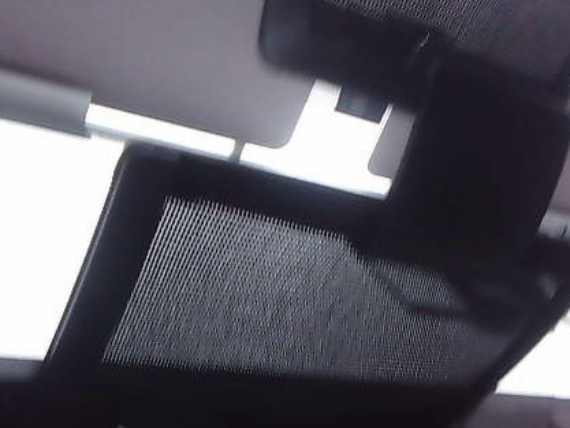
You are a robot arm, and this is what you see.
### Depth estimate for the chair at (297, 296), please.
~482 mm

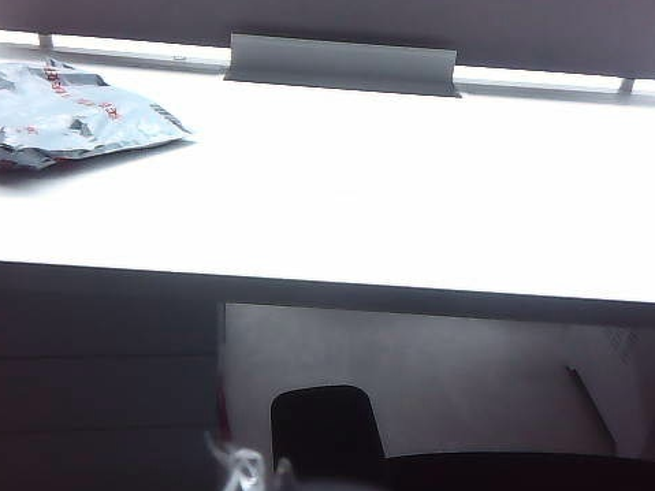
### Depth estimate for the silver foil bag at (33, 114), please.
~654 mm

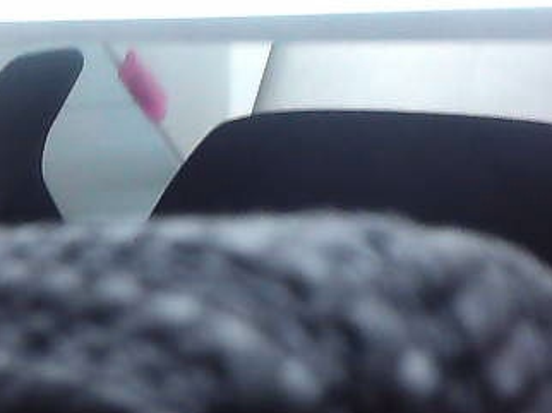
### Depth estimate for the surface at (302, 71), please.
~1548 mm

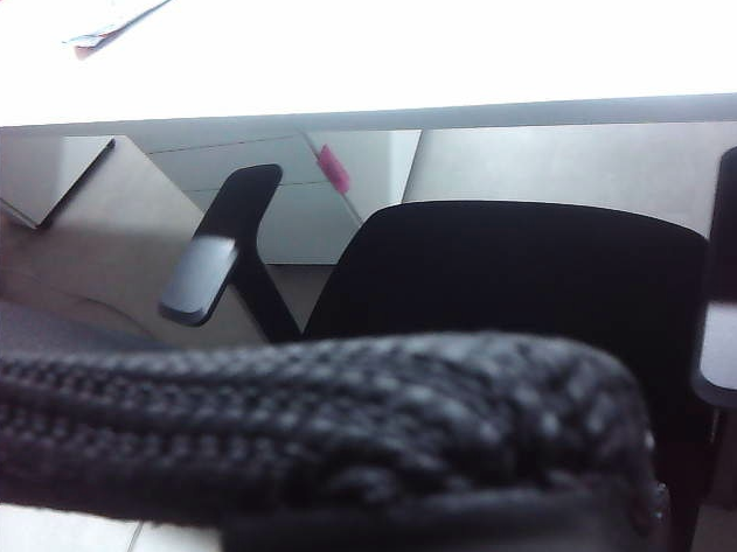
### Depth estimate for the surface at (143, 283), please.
~1829 mm

